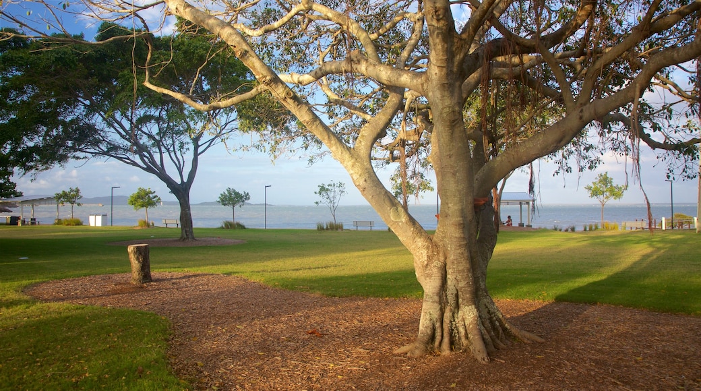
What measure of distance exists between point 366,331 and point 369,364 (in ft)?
4.32

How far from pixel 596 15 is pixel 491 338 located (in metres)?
4.30

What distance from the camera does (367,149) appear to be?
18.3 ft

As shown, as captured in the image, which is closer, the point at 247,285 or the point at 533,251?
the point at 247,285

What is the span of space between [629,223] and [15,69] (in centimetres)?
4244

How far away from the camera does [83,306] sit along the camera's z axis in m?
7.74

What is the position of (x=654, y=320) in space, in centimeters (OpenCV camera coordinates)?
(458, 188, 667)

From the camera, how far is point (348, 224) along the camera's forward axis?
73312mm

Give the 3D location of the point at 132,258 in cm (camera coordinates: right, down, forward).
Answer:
(-499, 144, 1013)

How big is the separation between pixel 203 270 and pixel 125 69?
13009mm

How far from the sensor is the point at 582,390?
4.04 meters

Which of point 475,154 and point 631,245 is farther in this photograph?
point 631,245

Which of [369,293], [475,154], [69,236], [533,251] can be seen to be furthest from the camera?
[69,236]

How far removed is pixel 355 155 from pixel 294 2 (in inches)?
166

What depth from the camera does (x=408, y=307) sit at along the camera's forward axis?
25.4ft

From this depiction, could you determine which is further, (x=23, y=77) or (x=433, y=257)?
(x=23, y=77)

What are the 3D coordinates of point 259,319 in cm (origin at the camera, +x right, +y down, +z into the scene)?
(-144, 195, 696)

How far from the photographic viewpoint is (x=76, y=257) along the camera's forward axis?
53.7 feet

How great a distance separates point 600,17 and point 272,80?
4.84 meters

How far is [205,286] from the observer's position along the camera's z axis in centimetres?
997

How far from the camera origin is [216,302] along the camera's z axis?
8.27 m

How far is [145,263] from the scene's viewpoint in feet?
33.6

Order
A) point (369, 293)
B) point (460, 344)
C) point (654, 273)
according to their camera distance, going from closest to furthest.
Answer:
point (460, 344) → point (369, 293) → point (654, 273)
